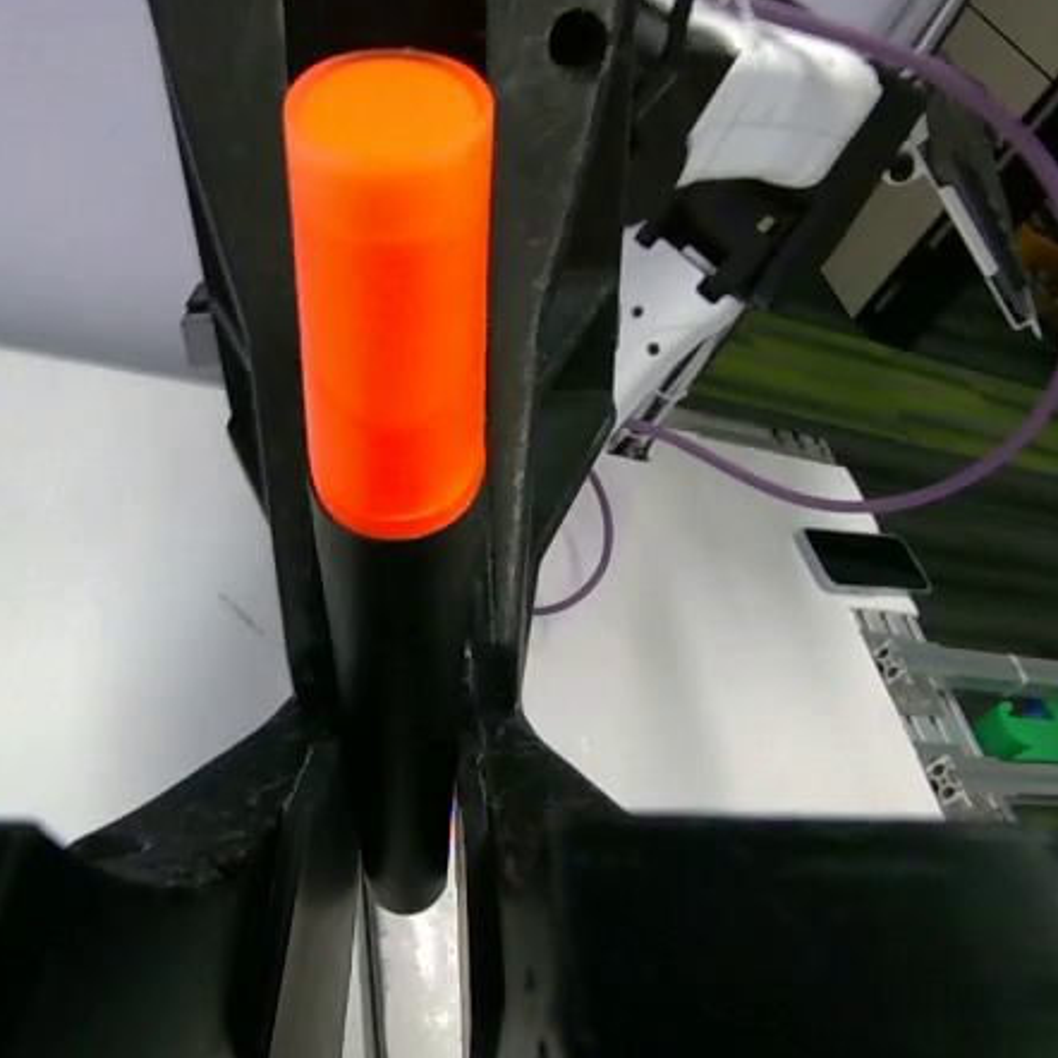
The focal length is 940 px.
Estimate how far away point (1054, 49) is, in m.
2.723
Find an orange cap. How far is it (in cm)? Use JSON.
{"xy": [386, 130], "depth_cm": 6.7}
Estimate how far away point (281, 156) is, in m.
0.118
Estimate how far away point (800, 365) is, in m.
3.005
